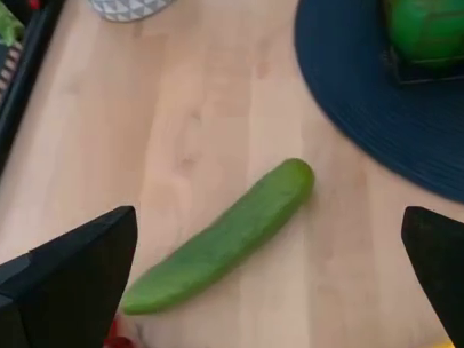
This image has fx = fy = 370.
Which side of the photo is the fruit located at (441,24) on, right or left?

right

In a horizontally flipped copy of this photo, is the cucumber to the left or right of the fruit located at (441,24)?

right

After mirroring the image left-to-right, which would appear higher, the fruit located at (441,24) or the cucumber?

the fruit

